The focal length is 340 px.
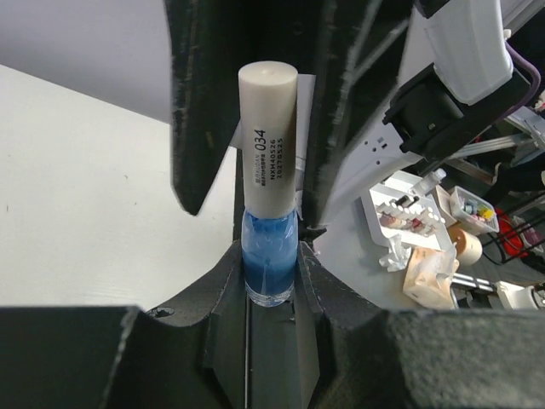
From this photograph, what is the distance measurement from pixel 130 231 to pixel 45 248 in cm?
11.8

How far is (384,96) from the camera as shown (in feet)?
0.408

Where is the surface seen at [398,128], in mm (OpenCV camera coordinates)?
(159, -104, 427)

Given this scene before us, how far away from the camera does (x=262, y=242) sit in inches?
4.46

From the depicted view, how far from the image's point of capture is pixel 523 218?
3424 mm

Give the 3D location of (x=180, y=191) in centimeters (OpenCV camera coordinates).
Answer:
(-2.6, -0.5, 9.3)

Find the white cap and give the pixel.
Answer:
(269,128)

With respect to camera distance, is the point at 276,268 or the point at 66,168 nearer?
the point at 276,268

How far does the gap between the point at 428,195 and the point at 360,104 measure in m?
1.007

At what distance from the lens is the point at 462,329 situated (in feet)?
0.107

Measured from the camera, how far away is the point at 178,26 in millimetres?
87

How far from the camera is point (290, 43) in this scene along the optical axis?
0.135 meters

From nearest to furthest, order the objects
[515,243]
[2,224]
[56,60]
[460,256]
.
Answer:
[2,224] → [56,60] → [460,256] → [515,243]

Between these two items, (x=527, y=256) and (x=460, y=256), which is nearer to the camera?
(x=460, y=256)

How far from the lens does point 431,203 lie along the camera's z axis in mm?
984

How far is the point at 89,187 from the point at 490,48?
0.569m

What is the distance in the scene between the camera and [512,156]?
3.107m

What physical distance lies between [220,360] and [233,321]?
0.021 m
